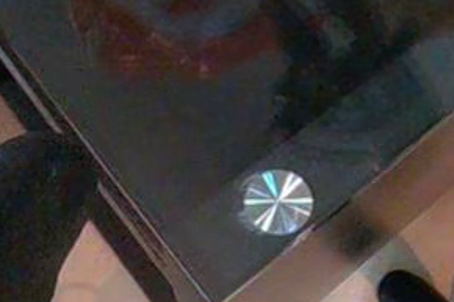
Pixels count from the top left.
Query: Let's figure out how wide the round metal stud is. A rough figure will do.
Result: 3 centimeters
